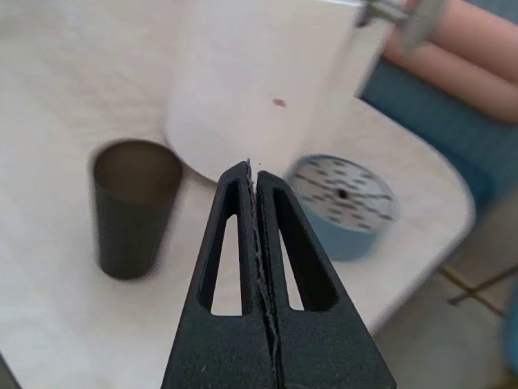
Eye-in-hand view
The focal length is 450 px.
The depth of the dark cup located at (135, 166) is 0.390 metres.
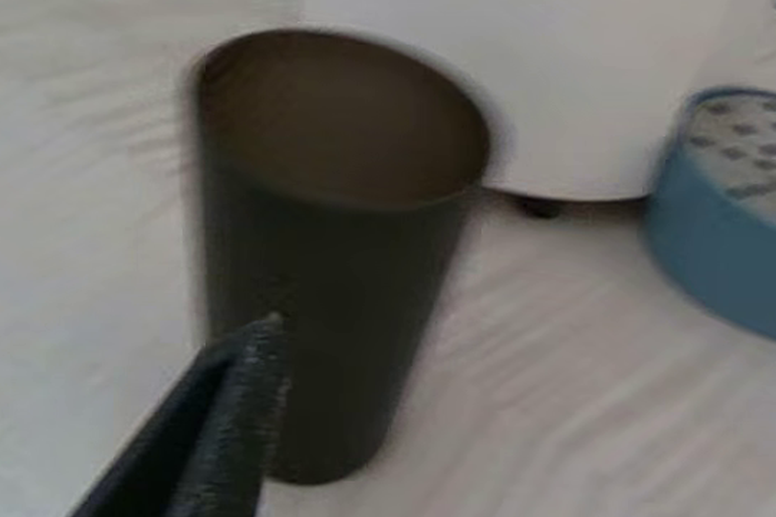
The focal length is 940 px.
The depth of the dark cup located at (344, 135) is 0.261 metres.
